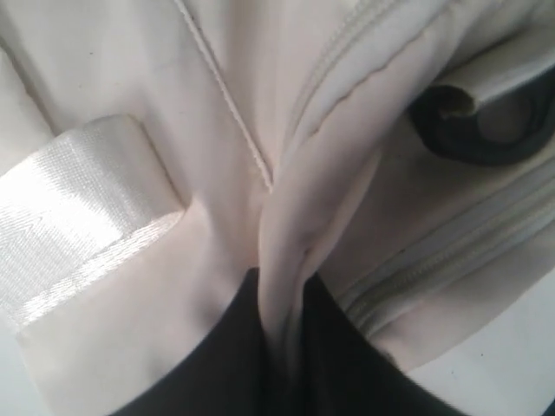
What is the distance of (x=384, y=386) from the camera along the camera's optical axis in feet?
0.218

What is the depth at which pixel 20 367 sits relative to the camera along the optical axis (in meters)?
0.241

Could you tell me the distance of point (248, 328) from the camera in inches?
3.37

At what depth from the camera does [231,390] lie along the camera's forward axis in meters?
0.065

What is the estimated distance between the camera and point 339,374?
0.229ft

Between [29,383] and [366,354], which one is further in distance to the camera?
[29,383]

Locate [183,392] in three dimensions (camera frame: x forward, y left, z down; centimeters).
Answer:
(6.5, 1.4, 3.1)

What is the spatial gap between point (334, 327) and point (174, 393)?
0.112ft

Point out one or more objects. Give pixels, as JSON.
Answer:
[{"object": "black D-ring", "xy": [486, 130]}, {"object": "webbing strap", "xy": [79, 225]}]

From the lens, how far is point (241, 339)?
8.2cm

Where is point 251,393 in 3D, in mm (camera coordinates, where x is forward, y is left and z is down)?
(66, 4, 31)

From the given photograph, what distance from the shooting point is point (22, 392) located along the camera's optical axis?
24.0 centimetres

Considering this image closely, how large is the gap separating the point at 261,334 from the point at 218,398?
23 millimetres

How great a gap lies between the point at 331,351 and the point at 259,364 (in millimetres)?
13

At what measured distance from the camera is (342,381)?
0.222 ft

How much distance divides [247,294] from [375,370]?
0.038 m
